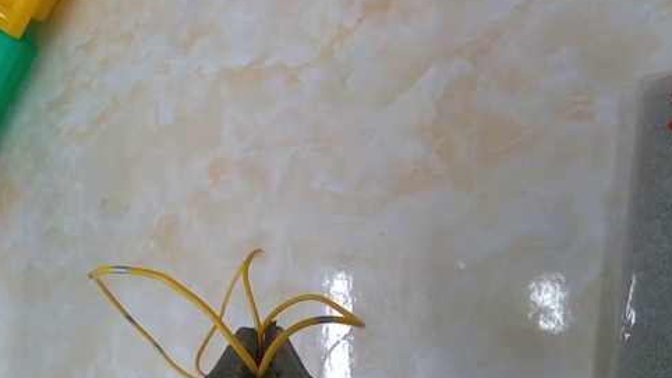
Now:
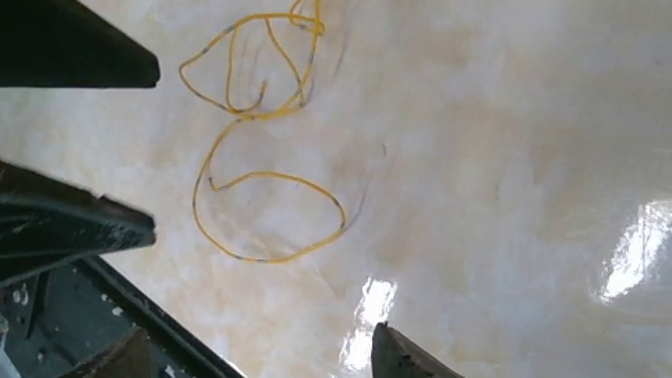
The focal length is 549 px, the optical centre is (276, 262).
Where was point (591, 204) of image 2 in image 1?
[378, 338]
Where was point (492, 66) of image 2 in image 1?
[286, 255]
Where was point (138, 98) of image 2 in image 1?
[34, 334]
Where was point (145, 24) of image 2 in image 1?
[29, 271]
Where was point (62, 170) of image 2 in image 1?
out of view
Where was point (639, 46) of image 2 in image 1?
[368, 225]
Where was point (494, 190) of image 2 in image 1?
[314, 344]
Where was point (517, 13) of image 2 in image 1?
[291, 216]
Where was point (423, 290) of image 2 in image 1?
out of view
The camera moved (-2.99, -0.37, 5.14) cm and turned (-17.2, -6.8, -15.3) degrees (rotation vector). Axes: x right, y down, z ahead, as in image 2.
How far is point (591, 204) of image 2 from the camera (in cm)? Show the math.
Same point in image 1: (378, 338)
Lens distortion: small
Corrected for the turn = (378, 338) rotated by (17.2, 6.8, 15.3) degrees = (444, 207)
Shift in x = 444 - 591 = -147 px
Pixels from centre = 444 - 276 = 168 px
Depth = (focal length * move right - pixels from centre * move ahead) / shift = (549 * (-2.99) - 168 * 5.14) / (-147) = (-1641.51 - 863.52) / (-147) = -2505.03 / (-147) = 17.0 cm
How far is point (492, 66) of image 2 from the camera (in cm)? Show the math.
Same point in image 1: (286, 255)
Lens distortion: small
Corrected for the turn = (286, 255) rotated by (17.2, 6.8, 15.3) degrees = (378, 98)
Shift in x = 378 - 492 = -114 px
Pixels from centre = 378 - 276 = 102 px
Depth = (focal length * move right - pixels from centre * move ahead) / shift = (549 * (-2.99) - 102 * 5.14) / (-114) = (-1641.51 - 524.28) / (-114) = -2165.79 / (-114) = 19.0 cm
